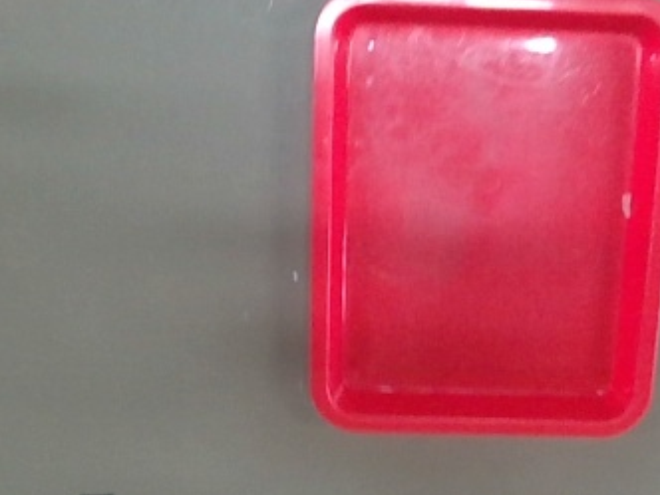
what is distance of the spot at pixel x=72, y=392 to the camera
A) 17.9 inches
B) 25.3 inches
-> B
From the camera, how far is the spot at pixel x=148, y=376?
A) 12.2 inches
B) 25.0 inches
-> B
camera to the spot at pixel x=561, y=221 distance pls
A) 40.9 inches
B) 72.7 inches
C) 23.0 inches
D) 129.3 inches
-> C
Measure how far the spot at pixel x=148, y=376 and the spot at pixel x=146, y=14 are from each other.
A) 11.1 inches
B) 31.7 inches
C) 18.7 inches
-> A
